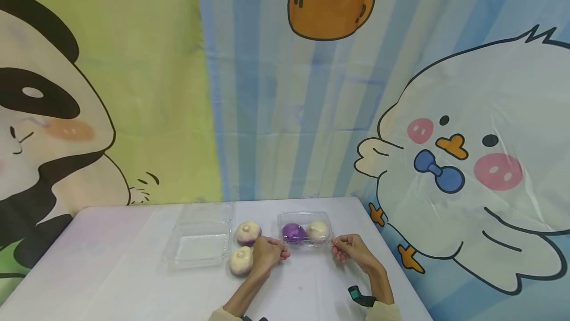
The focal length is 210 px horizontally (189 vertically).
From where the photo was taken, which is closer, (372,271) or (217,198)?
(372,271)

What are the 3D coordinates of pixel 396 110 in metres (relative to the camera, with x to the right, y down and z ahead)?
(0.342, -0.173, 0.652)

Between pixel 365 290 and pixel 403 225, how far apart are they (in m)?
0.256

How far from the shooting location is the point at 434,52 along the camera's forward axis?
54.3 centimetres

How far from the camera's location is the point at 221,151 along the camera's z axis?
24.51 inches

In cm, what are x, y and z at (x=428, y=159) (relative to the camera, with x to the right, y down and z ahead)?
(40.5, -0.4, 59.7)

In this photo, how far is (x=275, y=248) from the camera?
1.757 feet

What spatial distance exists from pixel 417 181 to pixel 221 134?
0.599m

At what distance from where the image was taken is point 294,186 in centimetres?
78.8

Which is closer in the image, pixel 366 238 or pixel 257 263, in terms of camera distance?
pixel 257 263

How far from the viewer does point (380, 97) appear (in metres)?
0.634

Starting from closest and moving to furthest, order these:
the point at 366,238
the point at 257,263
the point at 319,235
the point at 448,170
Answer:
the point at 257,263 < the point at 448,170 < the point at 319,235 < the point at 366,238

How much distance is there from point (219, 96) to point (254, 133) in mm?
141

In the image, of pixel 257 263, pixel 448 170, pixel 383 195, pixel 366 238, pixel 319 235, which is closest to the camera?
pixel 257 263

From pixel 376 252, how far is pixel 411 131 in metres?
0.445

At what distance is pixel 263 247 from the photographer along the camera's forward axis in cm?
53.1

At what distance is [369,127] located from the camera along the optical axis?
27.15 inches

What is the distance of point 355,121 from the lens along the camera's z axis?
66.8 centimetres

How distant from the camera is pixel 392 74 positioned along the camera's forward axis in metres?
0.593

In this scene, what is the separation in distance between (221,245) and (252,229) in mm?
105

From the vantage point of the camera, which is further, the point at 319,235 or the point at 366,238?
the point at 366,238

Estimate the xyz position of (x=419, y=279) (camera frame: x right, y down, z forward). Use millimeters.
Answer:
(401, 399, 633)

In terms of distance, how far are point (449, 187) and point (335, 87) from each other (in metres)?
0.416
